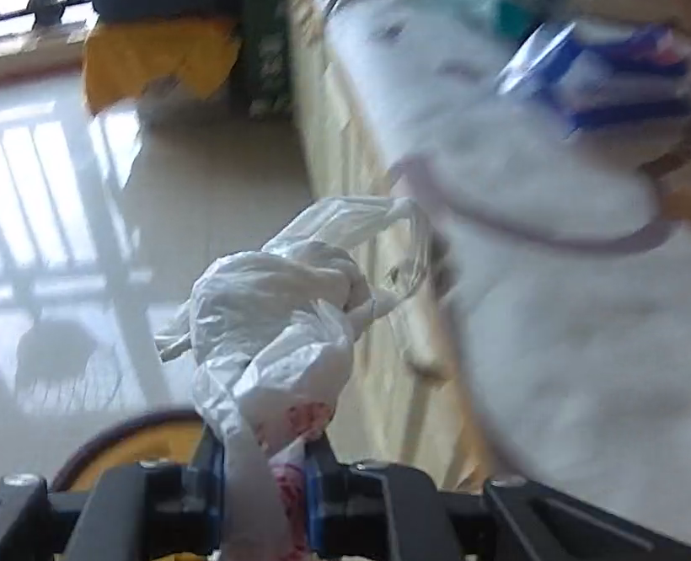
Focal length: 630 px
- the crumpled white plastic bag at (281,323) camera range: 14.6 cm
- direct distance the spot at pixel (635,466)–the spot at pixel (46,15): 207.2 cm
